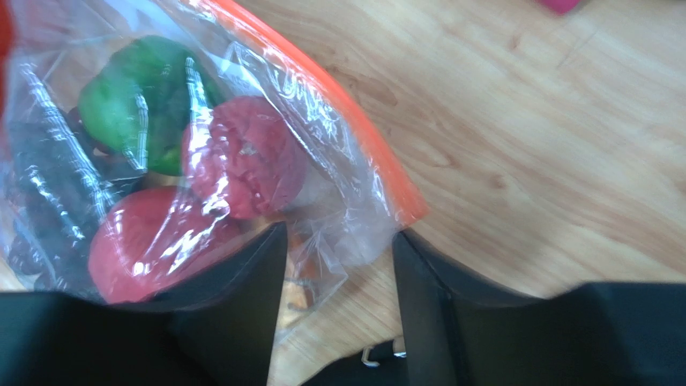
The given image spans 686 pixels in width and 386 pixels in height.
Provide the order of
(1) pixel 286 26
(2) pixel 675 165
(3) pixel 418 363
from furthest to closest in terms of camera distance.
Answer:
(1) pixel 286 26, (2) pixel 675 165, (3) pixel 418 363

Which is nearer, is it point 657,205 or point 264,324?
point 264,324

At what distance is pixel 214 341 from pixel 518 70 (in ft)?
0.710

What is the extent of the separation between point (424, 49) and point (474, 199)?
100mm

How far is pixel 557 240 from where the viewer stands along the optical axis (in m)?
0.205

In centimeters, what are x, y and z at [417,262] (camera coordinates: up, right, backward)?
(-2.0, 2.3, -9.9)

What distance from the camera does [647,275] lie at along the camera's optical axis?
19.4 cm

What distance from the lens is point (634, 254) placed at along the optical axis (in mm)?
195

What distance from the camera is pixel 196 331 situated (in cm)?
5.8

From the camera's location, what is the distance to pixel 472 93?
0.212 meters

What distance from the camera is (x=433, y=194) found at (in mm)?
222

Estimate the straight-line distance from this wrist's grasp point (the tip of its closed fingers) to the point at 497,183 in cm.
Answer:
11.8

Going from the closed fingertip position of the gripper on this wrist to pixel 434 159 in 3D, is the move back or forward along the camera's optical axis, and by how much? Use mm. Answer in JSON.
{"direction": "forward", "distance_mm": 71}

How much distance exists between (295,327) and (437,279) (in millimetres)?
190

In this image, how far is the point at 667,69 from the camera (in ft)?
0.612

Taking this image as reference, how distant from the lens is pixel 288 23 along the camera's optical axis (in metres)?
0.239

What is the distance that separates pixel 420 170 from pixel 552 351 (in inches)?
7.40

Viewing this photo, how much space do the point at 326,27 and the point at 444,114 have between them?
9.9cm

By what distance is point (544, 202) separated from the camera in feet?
0.674

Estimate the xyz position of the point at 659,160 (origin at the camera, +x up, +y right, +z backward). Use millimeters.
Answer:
(17, 178, -190)

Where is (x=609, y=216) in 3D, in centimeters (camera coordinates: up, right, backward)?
(-1.4, 15.6, -19.7)

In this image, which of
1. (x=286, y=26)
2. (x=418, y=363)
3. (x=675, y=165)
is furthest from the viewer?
(x=286, y=26)

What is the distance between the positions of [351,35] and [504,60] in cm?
9.7

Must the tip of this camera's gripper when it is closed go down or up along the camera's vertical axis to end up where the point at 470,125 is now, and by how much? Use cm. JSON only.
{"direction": "up", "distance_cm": 5.8}

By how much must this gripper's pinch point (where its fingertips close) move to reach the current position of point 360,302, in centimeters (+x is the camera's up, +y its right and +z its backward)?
(-5.9, 1.6, -8.8)
